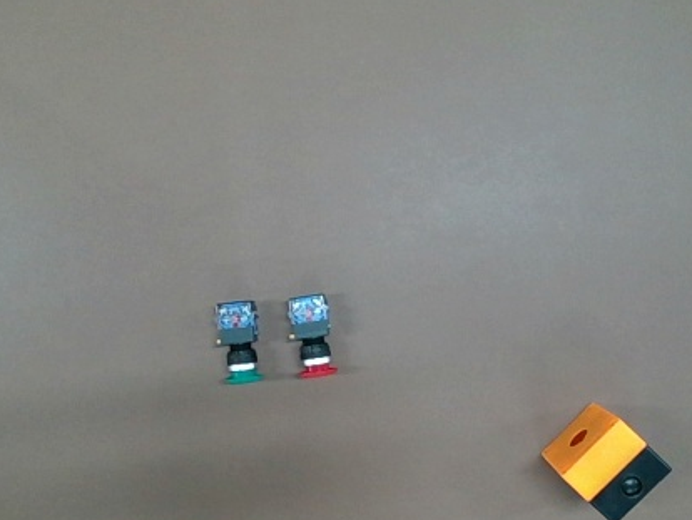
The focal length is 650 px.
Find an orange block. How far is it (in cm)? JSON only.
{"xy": [599, 443], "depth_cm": 55.9}
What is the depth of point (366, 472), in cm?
65.0
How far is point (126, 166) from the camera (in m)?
0.631
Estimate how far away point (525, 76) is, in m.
0.605
